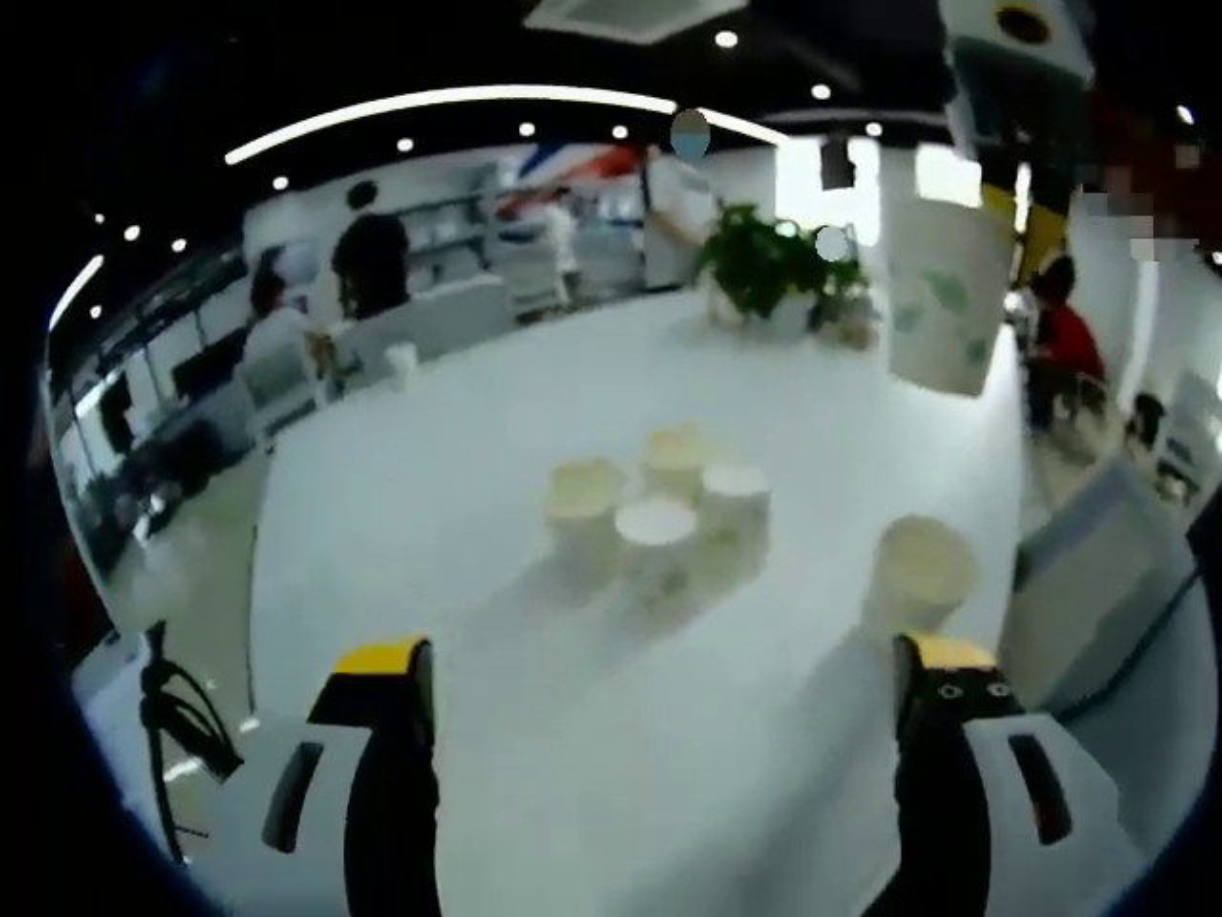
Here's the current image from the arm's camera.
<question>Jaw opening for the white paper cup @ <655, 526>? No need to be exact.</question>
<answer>45 mm</answer>
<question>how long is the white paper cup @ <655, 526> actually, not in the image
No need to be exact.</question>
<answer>71 mm</answer>
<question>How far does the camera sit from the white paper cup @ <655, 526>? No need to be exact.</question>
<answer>256 mm</answer>
